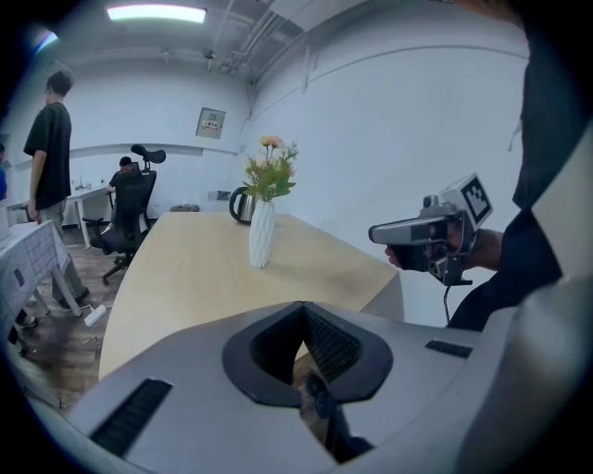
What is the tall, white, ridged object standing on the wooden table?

It is a vase.

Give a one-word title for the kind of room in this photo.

Office

the depth at the flowers at pixel <270, 171>, in millimeters? Leave out the unit.

318

How far off is the spot at pixel <261, 182> from whoever took this picture, in millimeters? Leave out the unit.

322

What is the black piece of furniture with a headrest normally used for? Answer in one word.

Sitting

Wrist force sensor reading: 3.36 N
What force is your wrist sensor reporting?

3.36 N

